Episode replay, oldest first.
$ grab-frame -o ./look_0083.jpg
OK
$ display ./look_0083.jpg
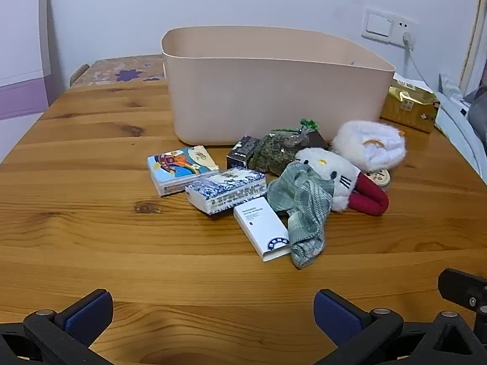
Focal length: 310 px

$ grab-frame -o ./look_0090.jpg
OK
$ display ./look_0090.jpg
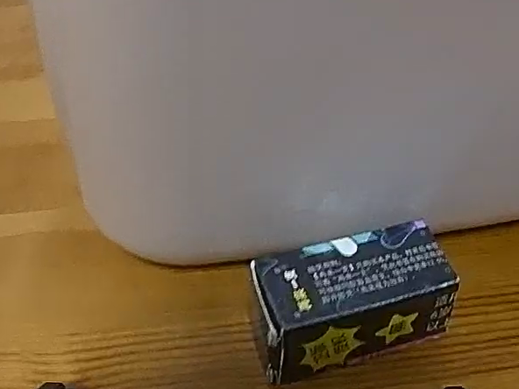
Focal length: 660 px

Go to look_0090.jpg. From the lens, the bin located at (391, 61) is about 13 cm away.
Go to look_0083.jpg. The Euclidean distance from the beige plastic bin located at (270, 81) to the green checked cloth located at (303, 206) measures 16 cm.
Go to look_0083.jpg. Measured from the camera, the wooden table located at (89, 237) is 28 cm away.
